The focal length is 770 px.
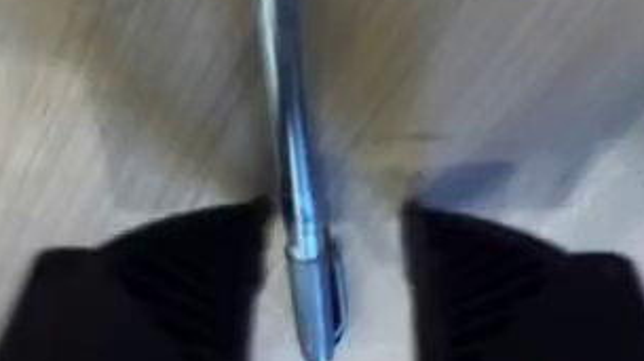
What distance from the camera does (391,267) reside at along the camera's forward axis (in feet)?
0.73

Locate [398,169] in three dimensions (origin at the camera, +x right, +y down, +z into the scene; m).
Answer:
(0.019, -0.003, 0.198)

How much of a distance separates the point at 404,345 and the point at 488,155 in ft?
0.25

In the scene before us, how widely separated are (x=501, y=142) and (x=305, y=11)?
0.199 feet

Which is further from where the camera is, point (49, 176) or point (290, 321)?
point (290, 321)

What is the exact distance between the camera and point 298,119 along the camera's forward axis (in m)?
0.18

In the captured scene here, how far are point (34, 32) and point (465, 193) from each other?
113mm

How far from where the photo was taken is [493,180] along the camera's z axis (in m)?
0.20

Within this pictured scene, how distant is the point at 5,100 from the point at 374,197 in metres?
0.10

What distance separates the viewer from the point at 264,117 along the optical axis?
0.615ft

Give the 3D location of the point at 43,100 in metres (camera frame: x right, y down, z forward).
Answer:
(-0.066, -0.019, 0.184)

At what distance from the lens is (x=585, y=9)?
17.0 cm

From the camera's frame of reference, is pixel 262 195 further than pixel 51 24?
Yes

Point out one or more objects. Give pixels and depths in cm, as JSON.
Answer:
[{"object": "silver-grey pen", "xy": [292, 184], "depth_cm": 19.1}]

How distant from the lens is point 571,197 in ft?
0.67

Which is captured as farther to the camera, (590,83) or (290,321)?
(290,321)

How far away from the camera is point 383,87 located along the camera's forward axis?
183 millimetres

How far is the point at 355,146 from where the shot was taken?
19.3cm
